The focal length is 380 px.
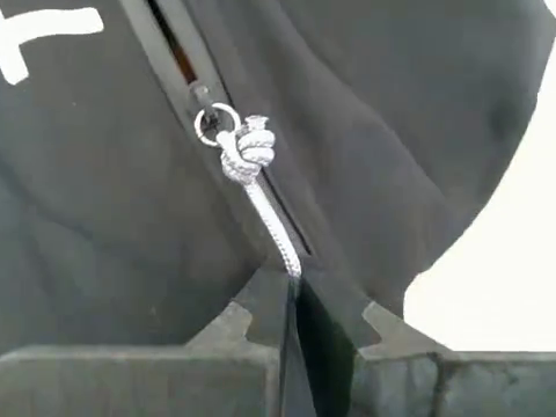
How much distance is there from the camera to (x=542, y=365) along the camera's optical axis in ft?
0.118

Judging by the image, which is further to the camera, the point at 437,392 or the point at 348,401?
the point at 348,401

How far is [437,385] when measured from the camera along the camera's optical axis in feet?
0.126

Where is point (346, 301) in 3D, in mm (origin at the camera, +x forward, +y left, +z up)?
(75, -14, -18)

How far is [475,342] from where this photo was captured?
219 millimetres

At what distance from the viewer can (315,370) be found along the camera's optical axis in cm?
8.2

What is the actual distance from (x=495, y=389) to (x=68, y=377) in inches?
1.54

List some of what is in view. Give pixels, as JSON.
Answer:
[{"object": "small shiny metal ring", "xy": [216, 119]}]

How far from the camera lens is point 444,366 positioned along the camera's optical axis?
38 millimetres

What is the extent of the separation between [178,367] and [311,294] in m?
0.053

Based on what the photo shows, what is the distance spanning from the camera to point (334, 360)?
69 millimetres

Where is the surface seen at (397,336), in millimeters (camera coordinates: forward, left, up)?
(63, -20, -21)

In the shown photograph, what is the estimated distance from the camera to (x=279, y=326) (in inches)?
2.55

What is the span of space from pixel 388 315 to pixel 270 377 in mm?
42

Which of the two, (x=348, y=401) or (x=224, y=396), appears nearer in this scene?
(x=224, y=396)

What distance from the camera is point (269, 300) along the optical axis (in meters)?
0.074
